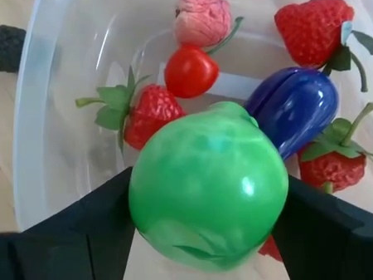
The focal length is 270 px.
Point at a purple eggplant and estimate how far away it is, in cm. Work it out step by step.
Pixel: (295, 106)
Edges: (273, 74), (317, 134)
Apparent span = sqrt((317 - 273)^2 + (134 - 74)^2) = 74 px
True span ≈ 3.3 cm
Depth = focal length * true span / apparent span = 270 * 3.3 / 74 = 12.0 cm
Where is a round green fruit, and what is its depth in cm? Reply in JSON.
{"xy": [206, 180], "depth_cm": 6.7}
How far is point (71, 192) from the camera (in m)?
0.148
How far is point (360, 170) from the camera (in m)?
0.122
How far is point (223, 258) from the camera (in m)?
0.072
